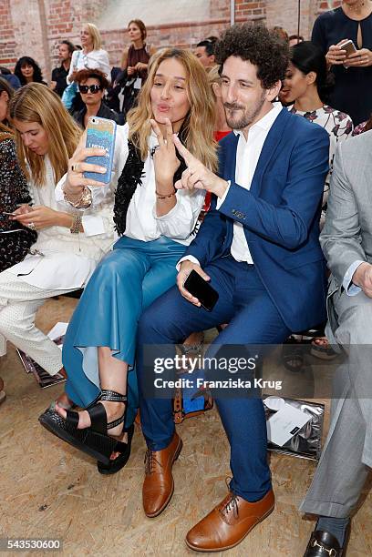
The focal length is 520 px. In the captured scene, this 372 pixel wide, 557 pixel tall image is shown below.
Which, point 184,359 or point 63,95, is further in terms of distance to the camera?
point 63,95

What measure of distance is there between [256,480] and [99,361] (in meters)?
0.70

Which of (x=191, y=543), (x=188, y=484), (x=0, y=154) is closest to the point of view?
(x=191, y=543)

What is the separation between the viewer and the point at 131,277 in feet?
6.61

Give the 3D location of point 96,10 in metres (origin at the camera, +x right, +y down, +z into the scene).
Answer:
(-1.28, -3.83, 7.38)

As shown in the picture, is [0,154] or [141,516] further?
[0,154]

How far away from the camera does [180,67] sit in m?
2.13

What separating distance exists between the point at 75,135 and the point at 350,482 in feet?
6.44

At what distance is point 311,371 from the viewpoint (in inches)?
106

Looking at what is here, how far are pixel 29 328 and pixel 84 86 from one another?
241 cm

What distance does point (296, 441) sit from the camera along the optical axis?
2.12m

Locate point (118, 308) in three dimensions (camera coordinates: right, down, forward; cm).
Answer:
(-25, 11, 195)

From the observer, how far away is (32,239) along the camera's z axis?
2549mm

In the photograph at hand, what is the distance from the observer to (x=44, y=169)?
257 centimetres

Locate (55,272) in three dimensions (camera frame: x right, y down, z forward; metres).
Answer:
(-0.59, -0.03, 2.34)

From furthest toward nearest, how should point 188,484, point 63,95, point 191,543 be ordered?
point 63,95 → point 188,484 → point 191,543

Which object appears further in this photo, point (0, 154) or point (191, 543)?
point (0, 154)

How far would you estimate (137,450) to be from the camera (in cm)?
221

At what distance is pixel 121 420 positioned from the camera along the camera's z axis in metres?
1.94

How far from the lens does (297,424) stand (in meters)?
2.18

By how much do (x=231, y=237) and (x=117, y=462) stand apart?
102 centimetres

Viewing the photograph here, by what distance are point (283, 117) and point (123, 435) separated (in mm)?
1432

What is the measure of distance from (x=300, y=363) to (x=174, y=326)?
1038 millimetres
